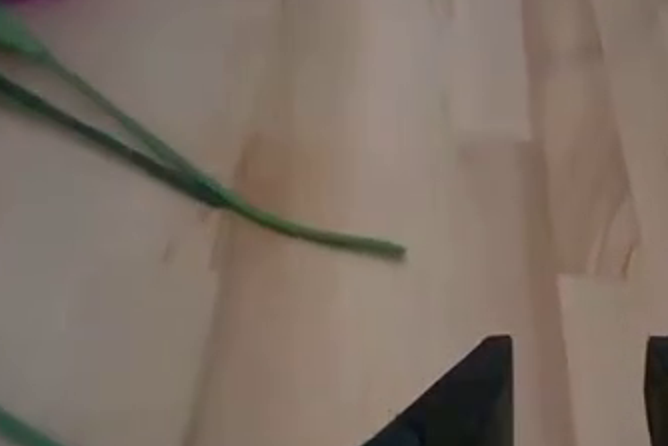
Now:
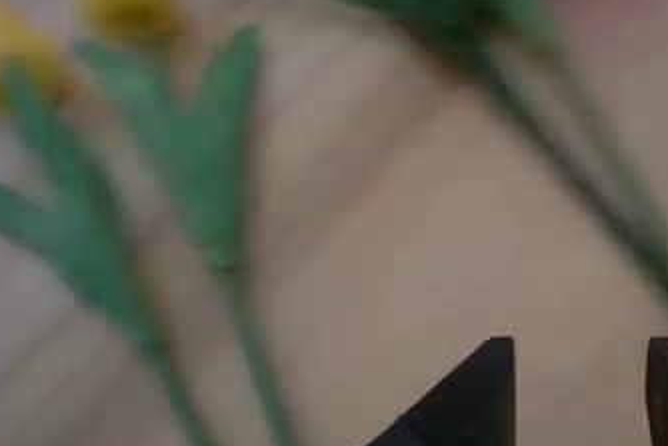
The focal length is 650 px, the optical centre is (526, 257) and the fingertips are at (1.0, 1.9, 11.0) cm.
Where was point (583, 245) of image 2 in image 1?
[119, 179]
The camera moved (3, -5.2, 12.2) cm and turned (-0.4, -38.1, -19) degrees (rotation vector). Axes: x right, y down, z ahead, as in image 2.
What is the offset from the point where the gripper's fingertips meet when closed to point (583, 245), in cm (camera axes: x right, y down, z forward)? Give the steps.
In image 1: (119, 179)
Lens distortion: small
Without the rotation = (119, 179) rotated by (0.4, 38.1, 19) degrees = (628, 141)
Disparity in y = 141 - 245 = -104 px
Pixels from centre = 141 - 257 = -116 px
Depth = (focal length * move down - pixels from centre * move ahead) / disparity = (650 * (-5.2) - (-116) * 12.2) / (-104) = (-3380 - (-1415.2)) / (-104) = -1964.8 / (-104) = 18.9 cm
Right of the camera = (x - centre x) * depth / focal length = (583 - 526) * 18.9 / 650 = 1.7 cm
Down from the camera = (y - centre y) * depth / focal length = (245 - 257) * 18.9 / 650 = -0.3 cm
Offset = (right, down, depth) - fingertips = (1.7, -0.3, 18.9) - (1.0, 1.9, 11.0) = (0.7, -2.2, 7.9) cm
Is that point where the fingertips would close? no
